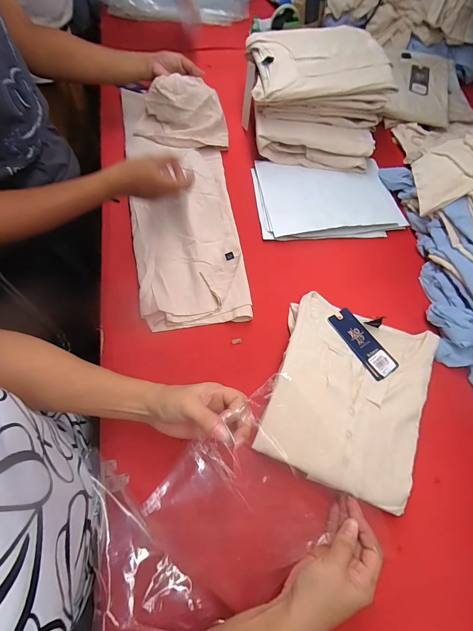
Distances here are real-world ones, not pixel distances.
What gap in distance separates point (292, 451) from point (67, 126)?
1.146 metres

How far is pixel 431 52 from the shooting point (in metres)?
0.816

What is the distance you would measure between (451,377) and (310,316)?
246mm

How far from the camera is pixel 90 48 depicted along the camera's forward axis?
0.603 meters

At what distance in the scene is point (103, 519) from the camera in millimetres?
361

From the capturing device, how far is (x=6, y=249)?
49.6 centimetres

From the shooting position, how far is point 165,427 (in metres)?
0.344

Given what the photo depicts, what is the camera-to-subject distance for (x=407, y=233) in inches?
23.20

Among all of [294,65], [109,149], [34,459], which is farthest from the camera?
[109,149]

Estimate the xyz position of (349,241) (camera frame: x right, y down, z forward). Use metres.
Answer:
(0.224, -0.147, 0.576)

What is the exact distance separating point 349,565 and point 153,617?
230mm

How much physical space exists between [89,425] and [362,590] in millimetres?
475

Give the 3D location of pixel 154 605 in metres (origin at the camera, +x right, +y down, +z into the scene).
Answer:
(-0.091, 0.322, 0.322)

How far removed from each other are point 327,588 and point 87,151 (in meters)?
1.273

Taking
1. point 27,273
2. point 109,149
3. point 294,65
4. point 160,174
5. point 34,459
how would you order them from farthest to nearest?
point 109,149 > point 294,65 > point 27,273 > point 160,174 > point 34,459

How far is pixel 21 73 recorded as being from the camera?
16.37 inches

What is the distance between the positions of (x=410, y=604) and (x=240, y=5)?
1643 millimetres

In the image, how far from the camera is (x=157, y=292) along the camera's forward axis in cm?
49.0

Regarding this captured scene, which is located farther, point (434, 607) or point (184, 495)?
point (434, 607)

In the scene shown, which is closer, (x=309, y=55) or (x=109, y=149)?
(x=309, y=55)

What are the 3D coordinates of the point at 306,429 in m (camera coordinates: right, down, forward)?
(0.091, 0.149, 0.379)

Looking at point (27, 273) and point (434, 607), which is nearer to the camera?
point (434, 607)

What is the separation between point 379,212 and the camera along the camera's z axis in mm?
611
